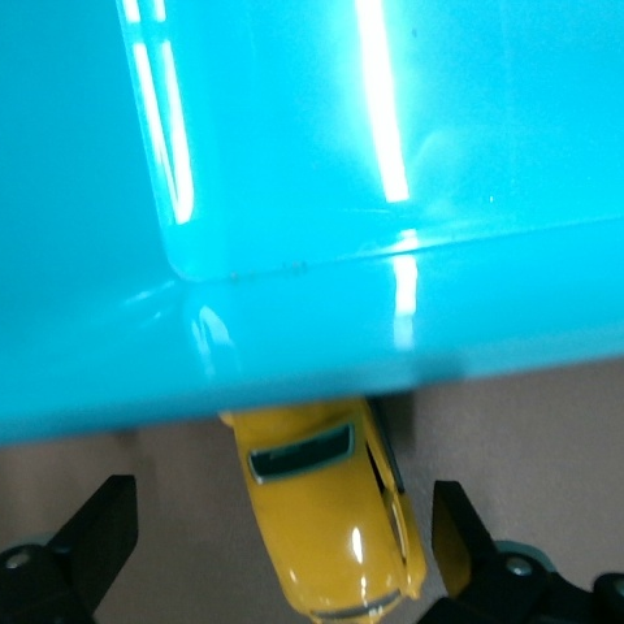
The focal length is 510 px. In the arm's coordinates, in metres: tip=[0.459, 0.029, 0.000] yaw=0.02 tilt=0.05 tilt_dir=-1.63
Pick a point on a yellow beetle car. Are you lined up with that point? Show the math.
Yellow beetle car: at (332, 507)
Going straight down, the gripper lands at: (285, 508)
Gap right in the picture ~ 0.015 m
Gap up in the picture ~ 0.013 m
Picture right, in the arm's axes = (cos(yaw), sin(yaw)) = (cos(0.02), sin(0.02)) = (1.000, 0.020)
Picture up, in the arm's axes = (-sin(yaw), cos(yaw)) = (-0.020, 1.000)
Move = gap right * picture right + gap up * picture up = 0.015 * (1.000, 0.020) + 0.013 * (-0.020, 1.000) = (0.015, 0.013) m
Target = tip + move = (0.459, 0.029) + (0.015, 0.013) = (0.474, 0.042) m
Distance to move = sqrt(0.015**2 + 0.013**2) = 0.01985 m
Lined up (within 0.02 m)? 0.01985 < 0.02, so yes
